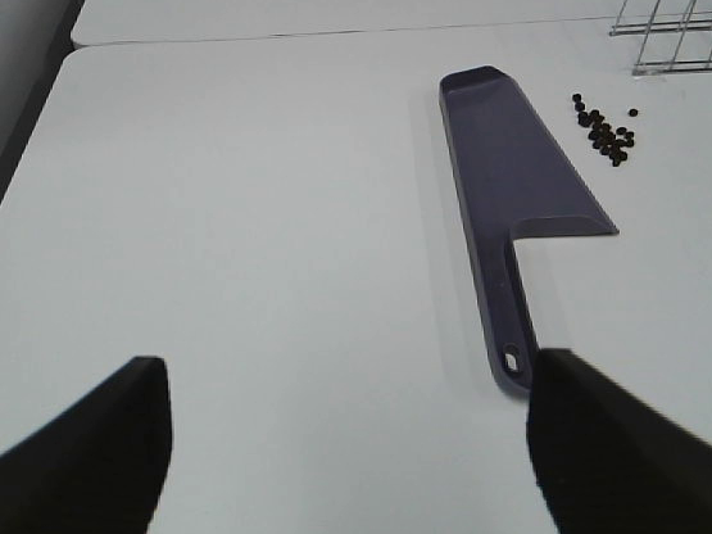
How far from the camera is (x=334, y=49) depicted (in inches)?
25.49

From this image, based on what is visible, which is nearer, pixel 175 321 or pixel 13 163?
pixel 175 321

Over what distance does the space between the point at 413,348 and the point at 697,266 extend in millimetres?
217

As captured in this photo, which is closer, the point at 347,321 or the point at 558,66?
the point at 347,321

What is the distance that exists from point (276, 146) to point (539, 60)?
0.930ft

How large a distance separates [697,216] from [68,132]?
0.534 meters

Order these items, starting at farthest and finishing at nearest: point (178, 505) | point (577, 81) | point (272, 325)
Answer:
1. point (577, 81)
2. point (272, 325)
3. point (178, 505)

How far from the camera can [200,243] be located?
48.1cm

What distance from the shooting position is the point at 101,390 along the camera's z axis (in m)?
0.101

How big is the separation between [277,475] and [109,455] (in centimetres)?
28.9

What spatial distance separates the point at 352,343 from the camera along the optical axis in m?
0.422

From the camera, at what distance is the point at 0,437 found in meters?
0.388

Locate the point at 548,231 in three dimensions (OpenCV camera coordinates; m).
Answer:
(0.146, -0.027, 0.483)

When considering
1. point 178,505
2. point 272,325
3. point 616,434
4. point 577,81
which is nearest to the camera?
point 616,434

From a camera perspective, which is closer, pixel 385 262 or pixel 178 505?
pixel 178 505

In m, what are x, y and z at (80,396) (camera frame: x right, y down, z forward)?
(-0.173, 0.081, 0.403)

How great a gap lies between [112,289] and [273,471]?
0.605ft

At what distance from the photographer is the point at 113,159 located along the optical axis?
54.3cm

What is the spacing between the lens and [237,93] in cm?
60.2

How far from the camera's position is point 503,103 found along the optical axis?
0.582 meters

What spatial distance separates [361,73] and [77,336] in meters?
0.359

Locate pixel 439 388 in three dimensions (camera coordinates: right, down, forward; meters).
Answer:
(0.052, 0.075, 0.399)

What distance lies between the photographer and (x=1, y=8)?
0.619m
